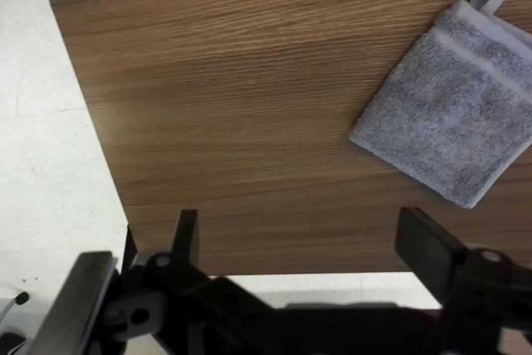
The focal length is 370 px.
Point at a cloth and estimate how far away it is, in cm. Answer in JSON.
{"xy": [453, 116], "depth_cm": 43.0}
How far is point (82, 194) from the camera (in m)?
1.556
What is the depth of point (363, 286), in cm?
164.4
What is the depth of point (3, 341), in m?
2.061
